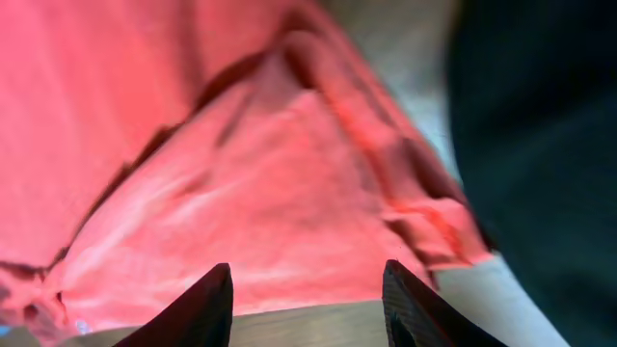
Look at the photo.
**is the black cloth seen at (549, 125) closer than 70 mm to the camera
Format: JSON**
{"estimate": false}

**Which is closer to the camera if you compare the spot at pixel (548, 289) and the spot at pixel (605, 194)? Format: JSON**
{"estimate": "spot at pixel (605, 194)"}

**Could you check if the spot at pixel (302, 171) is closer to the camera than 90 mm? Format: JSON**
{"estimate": false}

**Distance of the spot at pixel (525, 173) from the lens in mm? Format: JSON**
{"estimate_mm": 123}

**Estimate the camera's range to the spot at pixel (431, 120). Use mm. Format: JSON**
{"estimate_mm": 125}

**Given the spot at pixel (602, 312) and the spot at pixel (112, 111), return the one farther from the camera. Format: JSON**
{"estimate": "spot at pixel (112, 111)"}

